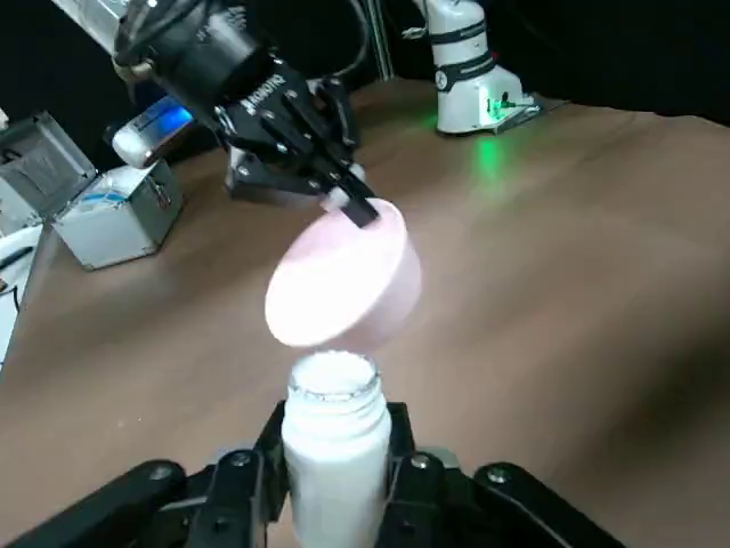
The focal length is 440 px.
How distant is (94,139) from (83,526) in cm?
138.9

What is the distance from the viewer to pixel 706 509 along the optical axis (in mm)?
315

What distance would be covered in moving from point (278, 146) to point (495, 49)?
0.915m

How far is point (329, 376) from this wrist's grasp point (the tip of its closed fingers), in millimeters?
35

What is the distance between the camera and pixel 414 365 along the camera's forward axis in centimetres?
48.7

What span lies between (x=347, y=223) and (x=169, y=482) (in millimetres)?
242

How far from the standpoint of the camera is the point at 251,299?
0.668 metres

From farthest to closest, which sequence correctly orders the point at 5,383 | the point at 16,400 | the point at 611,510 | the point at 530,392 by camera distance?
1. the point at 5,383
2. the point at 16,400
3. the point at 530,392
4. the point at 611,510

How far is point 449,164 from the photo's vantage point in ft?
2.829

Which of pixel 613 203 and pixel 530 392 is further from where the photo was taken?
pixel 613 203

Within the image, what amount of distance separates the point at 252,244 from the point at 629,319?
1.972 ft

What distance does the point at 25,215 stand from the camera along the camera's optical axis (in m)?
0.816

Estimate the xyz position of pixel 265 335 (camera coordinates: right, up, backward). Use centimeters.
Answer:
(-13.6, -7.3, -59.3)

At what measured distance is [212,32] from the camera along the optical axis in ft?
0.848

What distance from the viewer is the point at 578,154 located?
765mm

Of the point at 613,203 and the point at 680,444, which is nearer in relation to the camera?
the point at 680,444

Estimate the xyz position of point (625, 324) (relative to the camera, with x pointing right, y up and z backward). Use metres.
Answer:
(0.270, -0.046, -0.459)

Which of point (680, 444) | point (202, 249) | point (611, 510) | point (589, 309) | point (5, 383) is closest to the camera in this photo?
point (611, 510)

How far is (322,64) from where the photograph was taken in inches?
55.82

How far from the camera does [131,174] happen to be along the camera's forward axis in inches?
36.99

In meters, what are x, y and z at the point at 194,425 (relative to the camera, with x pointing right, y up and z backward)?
(-0.195, -0.164, -0.498)

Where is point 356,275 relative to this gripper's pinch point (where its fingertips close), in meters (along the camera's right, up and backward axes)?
(0.001, 0.054, -0.146)

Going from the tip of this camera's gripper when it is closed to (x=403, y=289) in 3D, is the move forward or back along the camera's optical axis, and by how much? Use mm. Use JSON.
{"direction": "forward", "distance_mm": 111}

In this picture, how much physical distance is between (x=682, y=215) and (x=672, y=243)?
0.067 m

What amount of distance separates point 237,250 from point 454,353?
476 millimetres

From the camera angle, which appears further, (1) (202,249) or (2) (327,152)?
(1) (202,249)

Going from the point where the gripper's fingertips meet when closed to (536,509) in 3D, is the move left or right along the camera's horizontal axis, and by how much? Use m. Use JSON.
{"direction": "right", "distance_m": 0.043}
